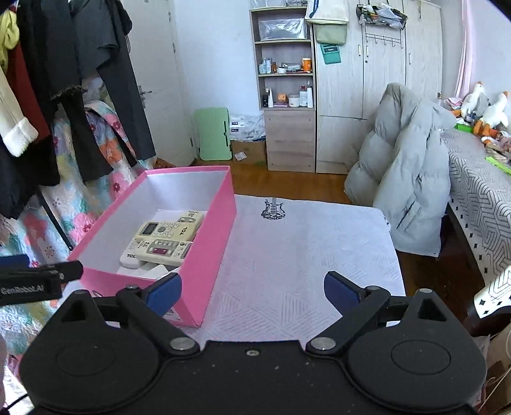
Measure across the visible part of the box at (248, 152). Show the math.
Real span ≈ 23.3 cm
Opposite edges: (248, 141), (249, 164)
Span in the image = √((249 - 248)² + (164 - 141)²) = 23 px
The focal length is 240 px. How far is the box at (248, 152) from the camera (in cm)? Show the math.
Depth = focal length · real span / span in the image = 240 · 23.3 / 23 = 243.1 cm
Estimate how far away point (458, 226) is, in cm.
62.6
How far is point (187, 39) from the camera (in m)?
1.792
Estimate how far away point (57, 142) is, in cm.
67.7
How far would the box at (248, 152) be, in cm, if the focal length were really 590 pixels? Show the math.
Depth = focal length · real span / span in the image = 590 · 23.3 / 23 = 597.7 cm
